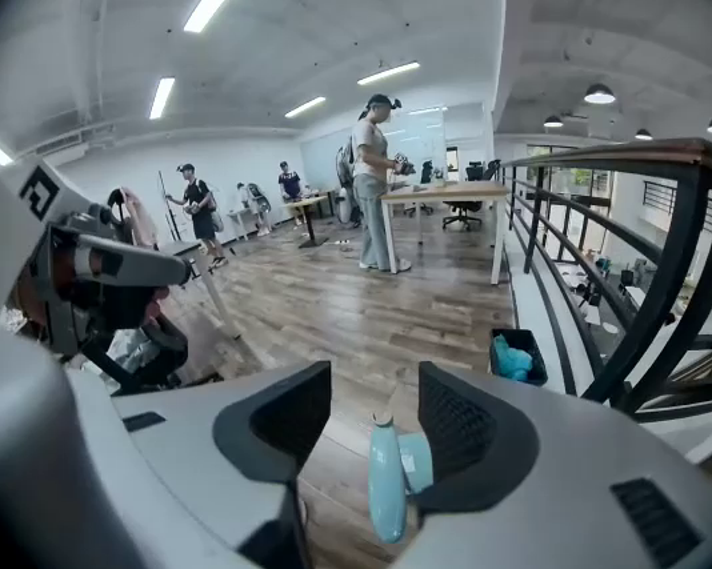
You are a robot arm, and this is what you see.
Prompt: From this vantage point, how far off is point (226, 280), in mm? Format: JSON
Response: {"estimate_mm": 2631}

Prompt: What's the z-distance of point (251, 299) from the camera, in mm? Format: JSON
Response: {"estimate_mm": 2021}

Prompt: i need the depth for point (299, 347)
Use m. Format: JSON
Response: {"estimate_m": 1.308}

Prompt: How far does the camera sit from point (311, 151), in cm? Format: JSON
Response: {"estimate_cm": 542.3}

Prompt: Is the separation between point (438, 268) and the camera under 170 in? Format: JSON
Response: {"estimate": true}

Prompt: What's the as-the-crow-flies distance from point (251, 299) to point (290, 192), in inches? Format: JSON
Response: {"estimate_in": 147.6}

